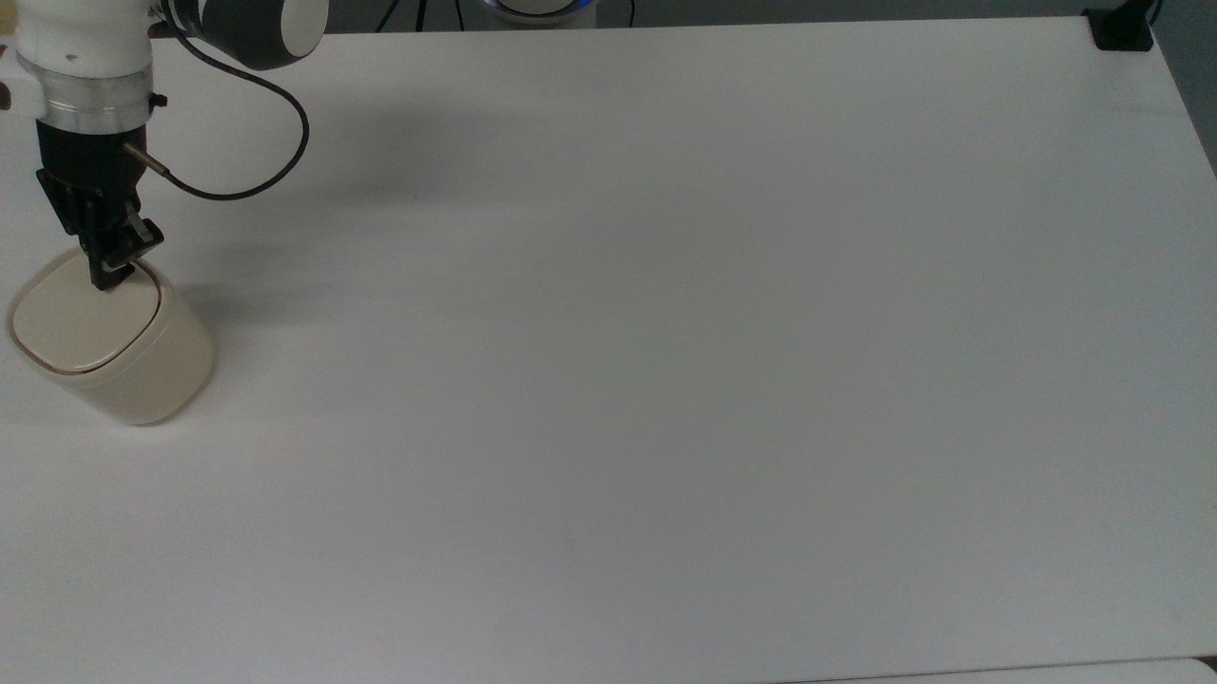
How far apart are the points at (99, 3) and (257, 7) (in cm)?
9.8
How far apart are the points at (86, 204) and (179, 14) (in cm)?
17.6
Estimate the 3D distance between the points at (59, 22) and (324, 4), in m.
0.177
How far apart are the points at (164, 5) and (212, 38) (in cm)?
3.9
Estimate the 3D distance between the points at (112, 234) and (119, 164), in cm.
8.7
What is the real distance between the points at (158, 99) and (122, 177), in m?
0.069
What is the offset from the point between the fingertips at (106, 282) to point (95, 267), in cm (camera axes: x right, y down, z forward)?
0.6, -1.2, -2.5
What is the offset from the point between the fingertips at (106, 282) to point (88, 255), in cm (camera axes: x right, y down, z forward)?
0.2, -2.2, -2.9
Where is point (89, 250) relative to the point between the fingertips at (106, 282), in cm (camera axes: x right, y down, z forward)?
0.7, -2.6, -3.5
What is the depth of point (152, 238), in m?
0.701
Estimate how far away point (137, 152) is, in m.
0.669
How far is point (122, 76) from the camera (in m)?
0.610
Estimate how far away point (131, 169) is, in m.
0.673
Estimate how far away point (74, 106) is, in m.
0.607
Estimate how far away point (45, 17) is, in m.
0.563
